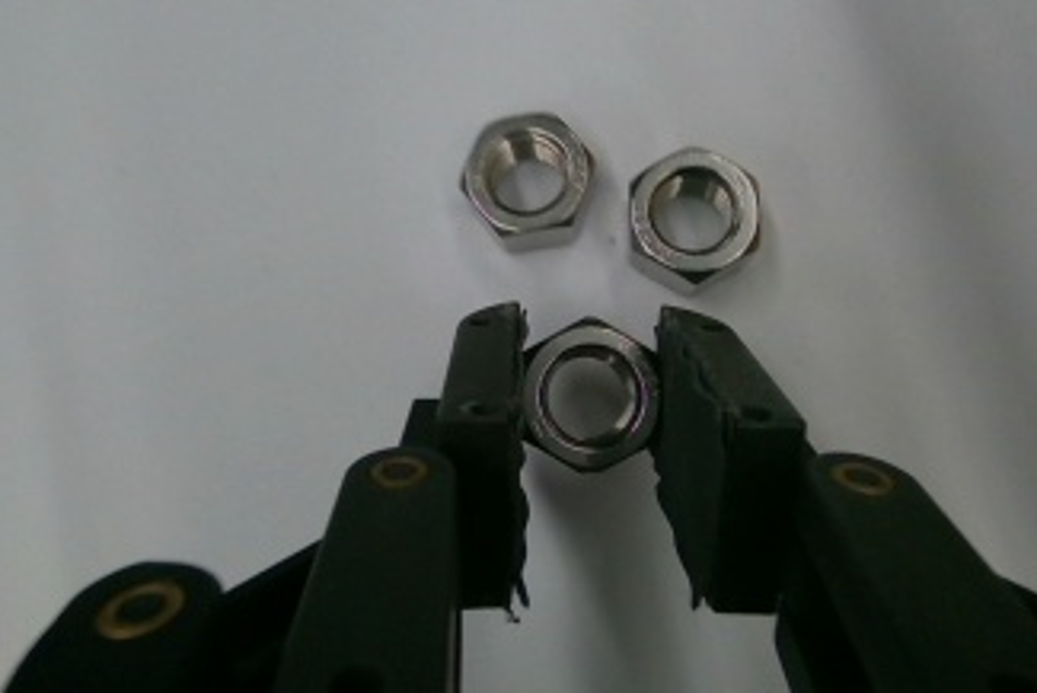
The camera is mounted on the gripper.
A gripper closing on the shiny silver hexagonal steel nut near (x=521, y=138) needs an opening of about 2.1 centimetres.
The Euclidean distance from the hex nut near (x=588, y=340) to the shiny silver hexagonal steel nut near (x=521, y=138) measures 4.7 centimetres.
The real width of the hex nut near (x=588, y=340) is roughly 1.8 centimetres.
